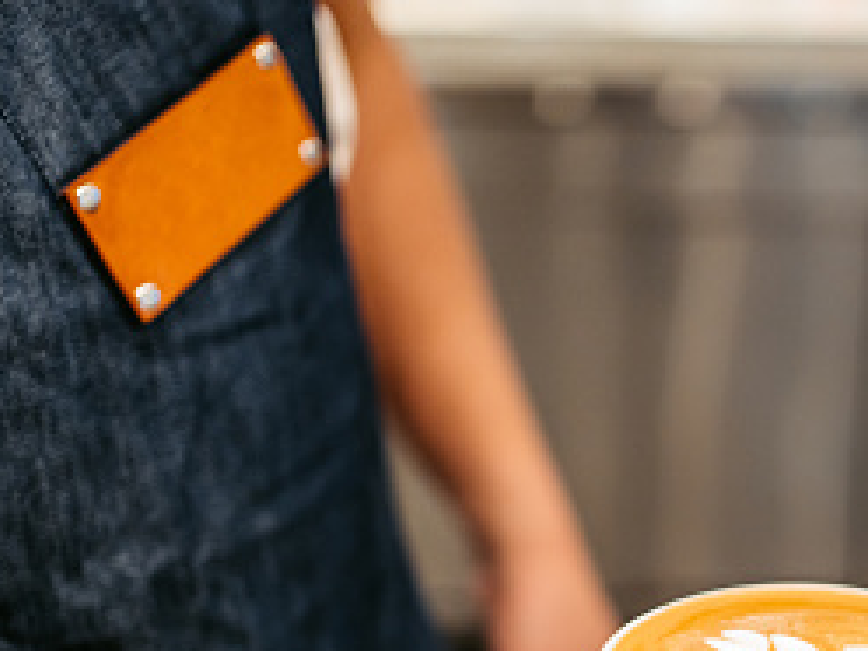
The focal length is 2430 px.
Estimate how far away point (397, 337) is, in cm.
101.6
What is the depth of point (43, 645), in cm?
79.8
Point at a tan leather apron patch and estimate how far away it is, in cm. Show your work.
Pixel: (197, 180)
Endpoints: (110, 271), (292, 78)
Span in pixels = sqrt((292 - 110)^2 + (271 - 78)^2) = 265 px
Actual span ≈ 8.9 cm
Distance from the camera = focal length * actual span / span in pixels = 2430 * 8.9 / 265 = 81.6 cm
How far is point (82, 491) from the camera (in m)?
0.793
